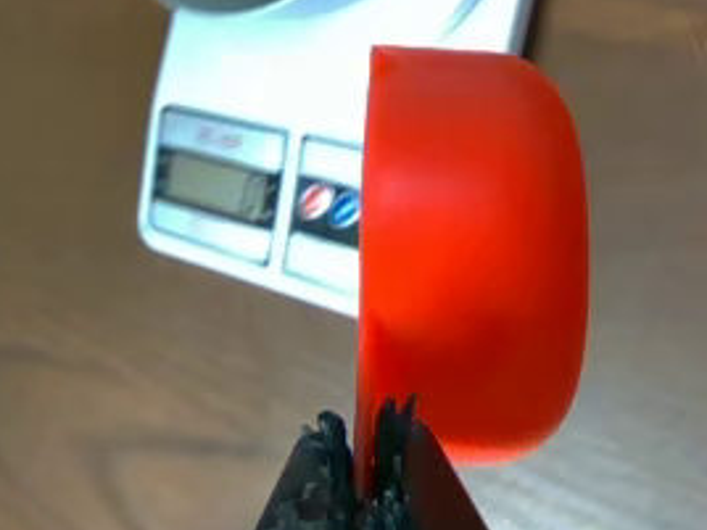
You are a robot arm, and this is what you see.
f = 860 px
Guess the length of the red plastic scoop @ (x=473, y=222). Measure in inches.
About 2.2 inches

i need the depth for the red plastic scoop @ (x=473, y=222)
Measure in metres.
About 0.106 metres

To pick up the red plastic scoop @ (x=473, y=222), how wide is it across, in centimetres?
About 2.9 centimetres

